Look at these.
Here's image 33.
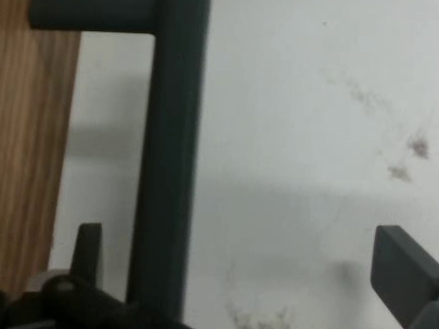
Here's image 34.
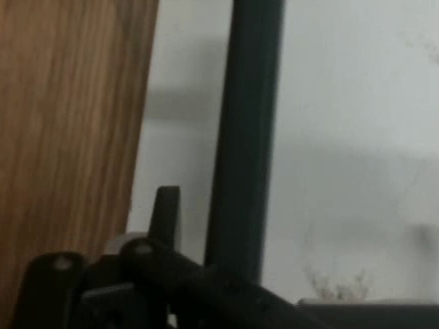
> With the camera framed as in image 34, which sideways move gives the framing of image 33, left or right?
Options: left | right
right
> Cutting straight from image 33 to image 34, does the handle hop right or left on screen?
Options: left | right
right
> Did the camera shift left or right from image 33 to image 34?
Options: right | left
left
